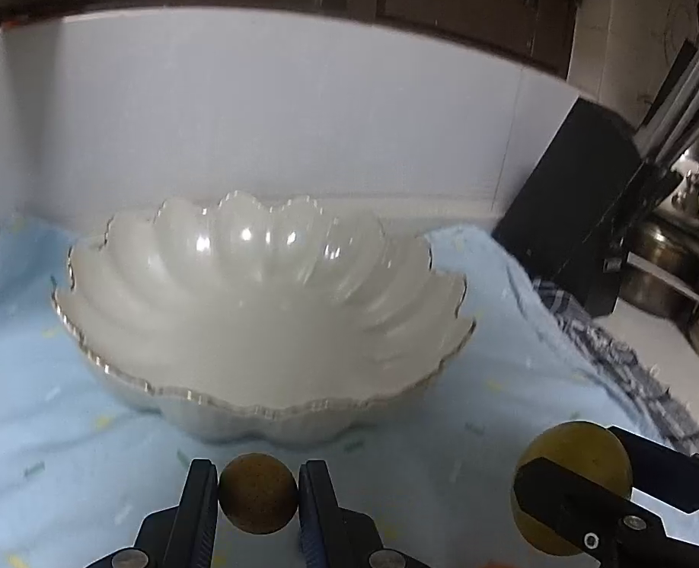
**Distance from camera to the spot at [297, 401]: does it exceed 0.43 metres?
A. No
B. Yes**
A. No

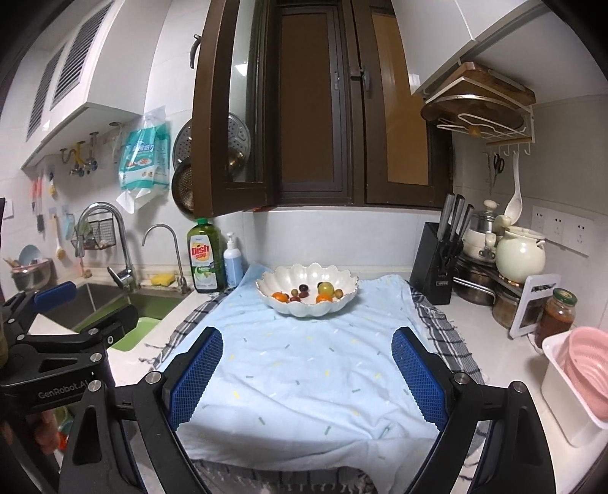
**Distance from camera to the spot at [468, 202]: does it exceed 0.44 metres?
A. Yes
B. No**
A. Yes

